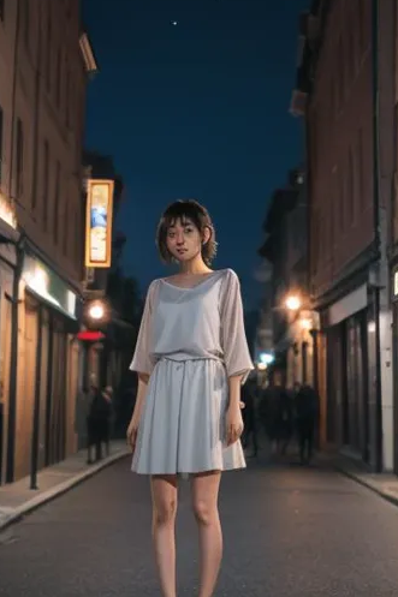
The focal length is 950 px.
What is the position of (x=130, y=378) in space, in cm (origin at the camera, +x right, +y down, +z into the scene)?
(-349, 410, 4824)

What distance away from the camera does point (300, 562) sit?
807 centimetres

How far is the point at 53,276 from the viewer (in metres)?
20.7

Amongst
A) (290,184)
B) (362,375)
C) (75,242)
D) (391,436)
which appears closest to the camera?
(391,436)

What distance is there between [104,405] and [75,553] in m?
13.0

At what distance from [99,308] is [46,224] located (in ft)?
20.6

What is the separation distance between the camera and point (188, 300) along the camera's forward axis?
4.91 m

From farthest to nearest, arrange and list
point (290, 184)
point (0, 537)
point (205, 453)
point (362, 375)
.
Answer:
point (290, 184), point (362, 375), point (0, 537), point (205, 453)

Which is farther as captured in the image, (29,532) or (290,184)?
(290,184)

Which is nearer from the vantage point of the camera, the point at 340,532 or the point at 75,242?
the point at 340,532

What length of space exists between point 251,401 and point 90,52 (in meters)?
11.4

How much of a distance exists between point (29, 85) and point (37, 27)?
183 cm

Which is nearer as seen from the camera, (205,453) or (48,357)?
(205,453)

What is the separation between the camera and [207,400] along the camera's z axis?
481cm

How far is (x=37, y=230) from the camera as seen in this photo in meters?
19.7

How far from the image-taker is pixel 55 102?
22.3 metres

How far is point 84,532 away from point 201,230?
5.74 meters

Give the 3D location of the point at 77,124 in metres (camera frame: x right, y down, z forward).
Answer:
(-3.40, -4.88, 26.62)

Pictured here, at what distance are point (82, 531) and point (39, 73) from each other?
12.1m

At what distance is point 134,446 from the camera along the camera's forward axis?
501 centimetres

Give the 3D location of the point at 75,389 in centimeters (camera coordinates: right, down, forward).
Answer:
(-326, 241, 2494)

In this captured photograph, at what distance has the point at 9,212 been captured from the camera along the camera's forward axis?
52.8ft

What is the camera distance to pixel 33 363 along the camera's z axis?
61.9 ft
